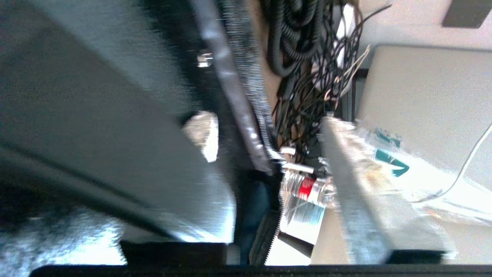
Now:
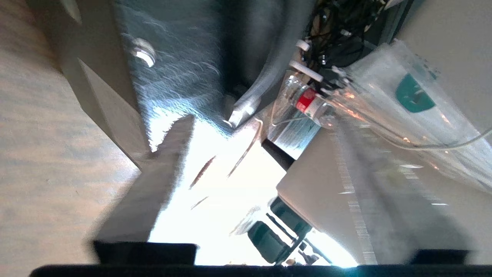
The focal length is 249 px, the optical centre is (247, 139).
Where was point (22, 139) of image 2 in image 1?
out of view
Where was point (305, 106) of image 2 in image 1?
[307, 194]
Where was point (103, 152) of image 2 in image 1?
out of view
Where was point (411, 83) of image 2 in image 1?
[384, 156]
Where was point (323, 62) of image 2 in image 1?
[307, 152]
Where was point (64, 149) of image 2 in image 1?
out of view
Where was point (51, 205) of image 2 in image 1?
out of view
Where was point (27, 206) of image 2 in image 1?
out of view
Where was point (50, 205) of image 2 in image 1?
out of view
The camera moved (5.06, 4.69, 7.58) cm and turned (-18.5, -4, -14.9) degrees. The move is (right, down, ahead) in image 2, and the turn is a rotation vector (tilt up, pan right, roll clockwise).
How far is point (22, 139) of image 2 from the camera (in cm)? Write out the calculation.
Match in image 1: out of view, so can't triangulate
Estimated depth ≈ 24.7 cm
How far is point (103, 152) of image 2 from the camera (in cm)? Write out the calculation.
Match in image 1: out of view, so can't triangulate
Estimated depth ≈ 34.2 cm
